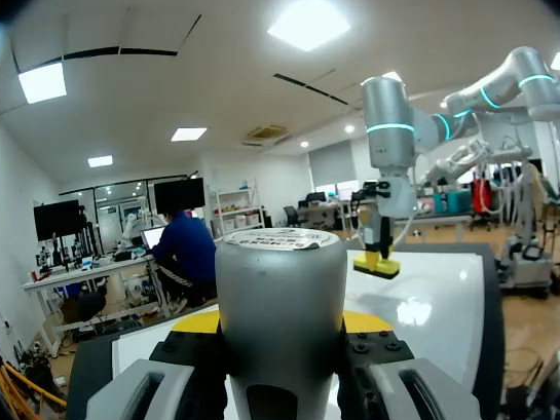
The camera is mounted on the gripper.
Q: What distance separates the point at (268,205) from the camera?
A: 5.86 m.
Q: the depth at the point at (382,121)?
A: 0.35 m.
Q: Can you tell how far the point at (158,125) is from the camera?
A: 3.08 m.
